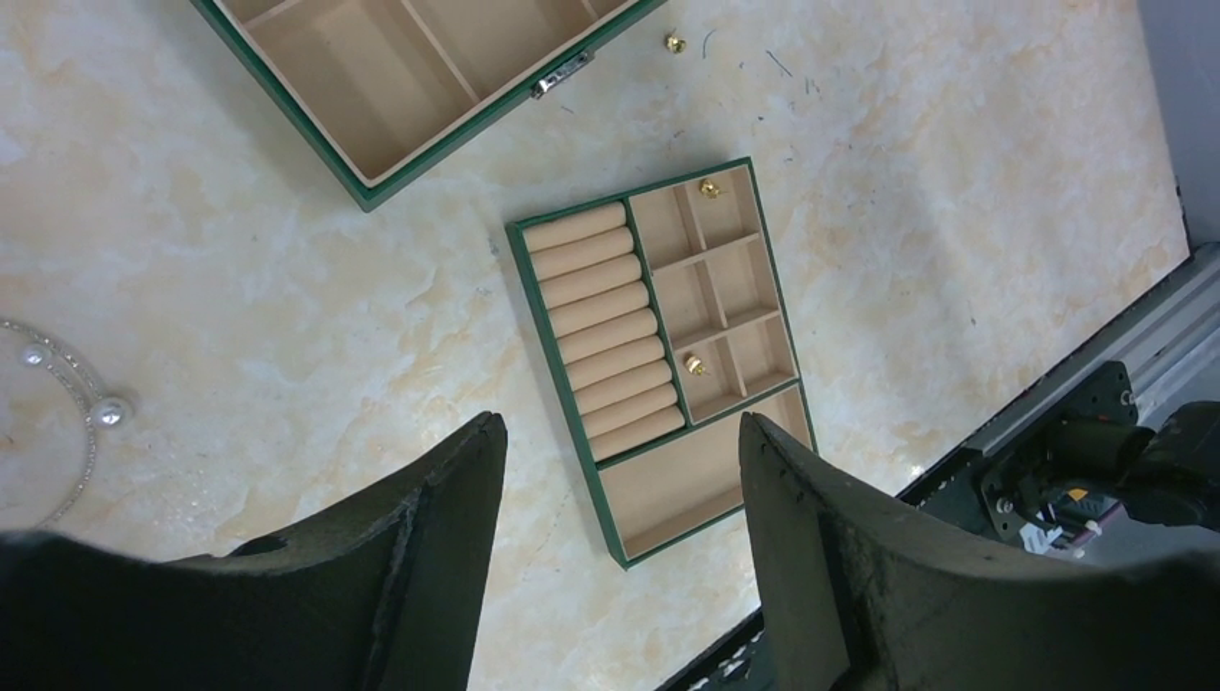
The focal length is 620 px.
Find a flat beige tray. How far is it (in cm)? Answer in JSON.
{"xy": [577, 432], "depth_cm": 36.6}
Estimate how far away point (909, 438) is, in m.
0.487
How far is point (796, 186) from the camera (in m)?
0.424
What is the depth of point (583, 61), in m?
0.306
